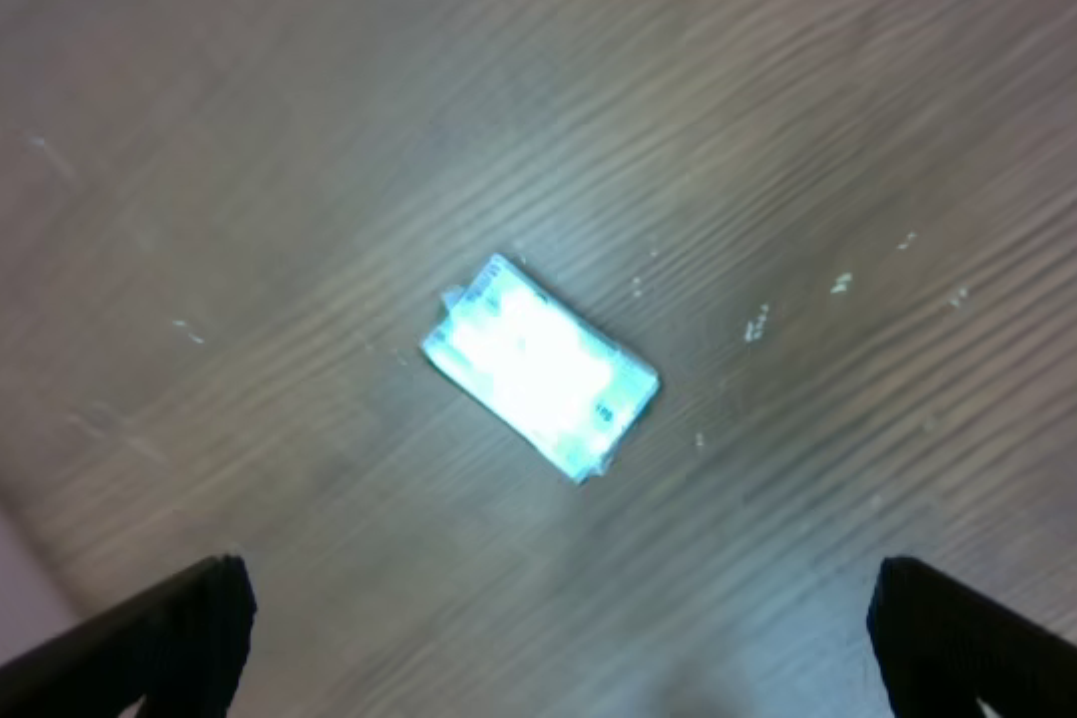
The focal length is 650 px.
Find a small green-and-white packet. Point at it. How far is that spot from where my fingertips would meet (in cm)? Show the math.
Where the fingertips would meet: pixel (550, 593), depth ≈ 9.5 cm
Small green-and-white packet: pixel (540, 372), depth ≈ 26.6 cm
Ahead = object depth − fingertip depth = 26.6 − 9.5 = 17.1 cm
Right of the fingertips ≈ -0.4 cm
Down from the fingertips ≈ -2.8 cm
Straight-line distance = √(ahead² + right² + down²) = √(17.1² + (-0.4)² + (-2.8)²) = 17.3 cm
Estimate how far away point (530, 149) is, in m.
0.287
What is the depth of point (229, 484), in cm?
31.5
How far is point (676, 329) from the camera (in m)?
0.287
